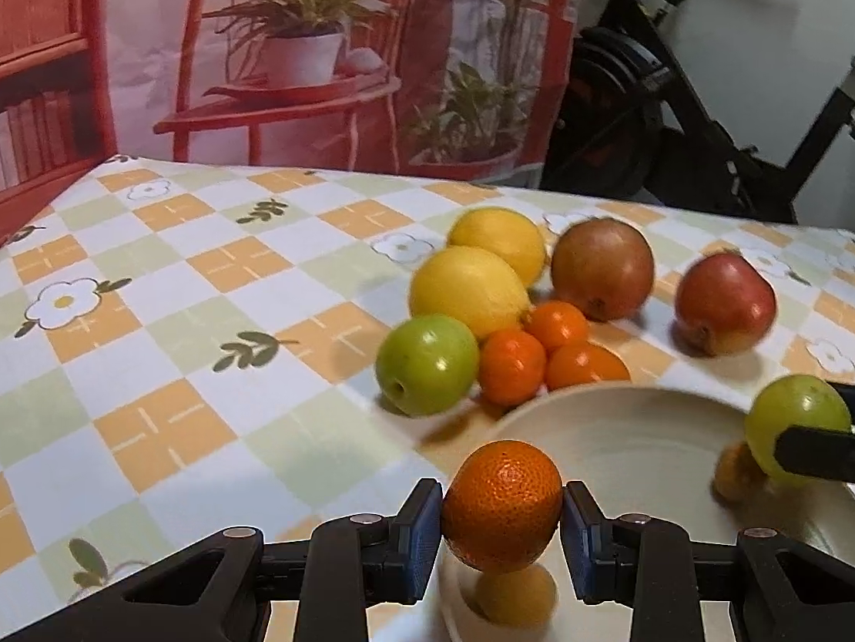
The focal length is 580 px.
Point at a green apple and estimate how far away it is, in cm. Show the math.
Location: (430, 356)
Opposite edges: (381, 388), (475, 340)
Size in pixels = sqrt((475 - 381)^2 + (388 - 340)^2) = 106 px
Physical size: about 4.8 cm
Depth = focal length * physical size / size in pixels = 580 * 4.8 / 106 = 26.3 cm
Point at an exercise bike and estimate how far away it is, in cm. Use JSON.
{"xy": [609, 147], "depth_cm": 138.3}
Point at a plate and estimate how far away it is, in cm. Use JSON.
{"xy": [644, 447], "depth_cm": 26.9}
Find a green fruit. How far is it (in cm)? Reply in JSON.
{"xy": [798, 398], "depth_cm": 21.0}
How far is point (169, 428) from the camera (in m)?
0.238
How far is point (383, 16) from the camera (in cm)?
83.9
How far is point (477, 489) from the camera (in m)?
0.143
